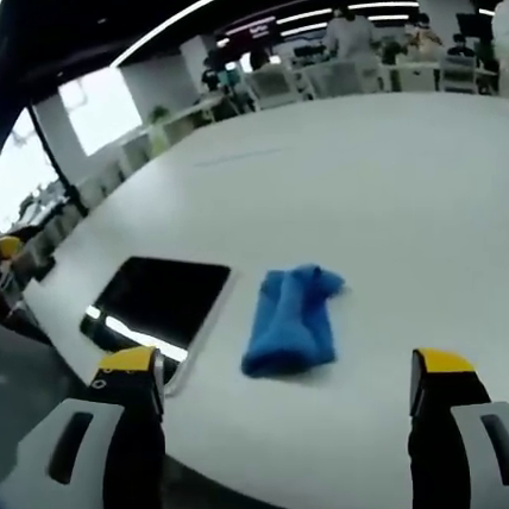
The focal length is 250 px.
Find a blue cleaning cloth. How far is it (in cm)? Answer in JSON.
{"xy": [290, 339], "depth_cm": 16.0}
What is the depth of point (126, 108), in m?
4.308
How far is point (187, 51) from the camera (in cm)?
499.8
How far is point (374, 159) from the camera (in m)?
0.406
